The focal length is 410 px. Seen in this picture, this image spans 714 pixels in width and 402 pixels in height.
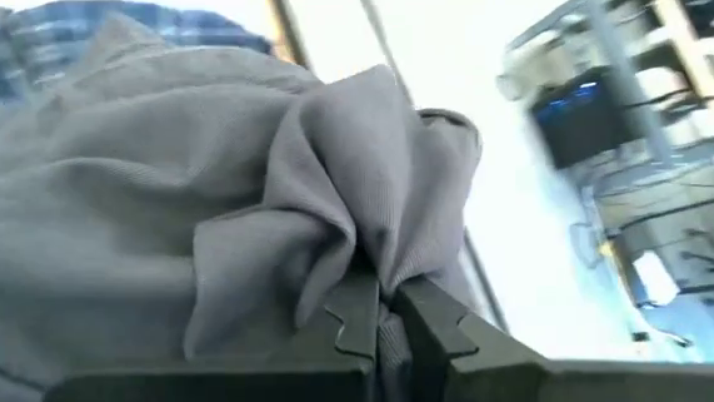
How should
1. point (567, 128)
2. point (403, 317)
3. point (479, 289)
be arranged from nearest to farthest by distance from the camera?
point (403, 317) < point (479, 289) < point (567, 128)

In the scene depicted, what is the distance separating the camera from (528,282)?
2.192 meters

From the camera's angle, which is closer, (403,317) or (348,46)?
(403,317)

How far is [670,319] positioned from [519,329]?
6.069 ft

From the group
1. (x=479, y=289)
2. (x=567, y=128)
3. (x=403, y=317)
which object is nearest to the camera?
(x=403, y=317)

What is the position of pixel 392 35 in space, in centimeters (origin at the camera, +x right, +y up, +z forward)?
(19.4, 92.5, 229.1)

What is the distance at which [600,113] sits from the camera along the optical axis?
2600 millimetres

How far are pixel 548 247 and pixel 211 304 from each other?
102.62 inches

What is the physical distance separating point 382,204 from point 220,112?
67 mm

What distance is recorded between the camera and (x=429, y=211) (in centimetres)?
10.3

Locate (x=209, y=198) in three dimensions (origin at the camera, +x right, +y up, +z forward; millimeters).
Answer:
(-46, 1, 124)

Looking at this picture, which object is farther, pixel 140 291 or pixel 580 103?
pixel 580 103

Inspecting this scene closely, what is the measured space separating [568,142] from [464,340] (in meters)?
3.019

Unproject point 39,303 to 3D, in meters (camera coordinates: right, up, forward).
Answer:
(-0.090, -0.029, 0.110)

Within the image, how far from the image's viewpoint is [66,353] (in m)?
0.109

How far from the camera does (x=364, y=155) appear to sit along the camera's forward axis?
10.4 centimetres

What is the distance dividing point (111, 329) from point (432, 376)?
0.092 metres

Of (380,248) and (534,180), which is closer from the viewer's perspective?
(380,248)

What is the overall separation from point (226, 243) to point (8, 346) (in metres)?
0.070

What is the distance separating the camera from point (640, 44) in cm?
260.1

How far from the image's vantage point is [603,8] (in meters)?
2.705

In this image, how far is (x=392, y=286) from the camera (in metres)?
0.088

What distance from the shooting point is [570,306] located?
2.363 metres
